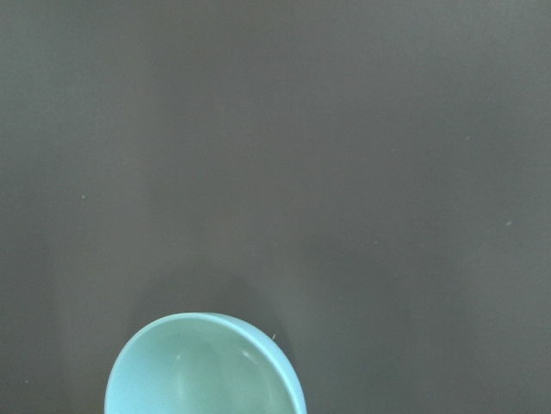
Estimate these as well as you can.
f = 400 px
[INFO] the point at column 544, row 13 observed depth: 24.1 centimeters
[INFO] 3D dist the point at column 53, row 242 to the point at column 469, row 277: 34.2 centimeters
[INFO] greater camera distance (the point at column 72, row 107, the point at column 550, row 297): the point at column 72, row 107
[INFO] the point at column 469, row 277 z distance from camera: 25.0 centimeters
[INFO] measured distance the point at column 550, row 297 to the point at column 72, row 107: 39.5 centimeters
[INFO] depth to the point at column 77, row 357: 34.8 centimeters
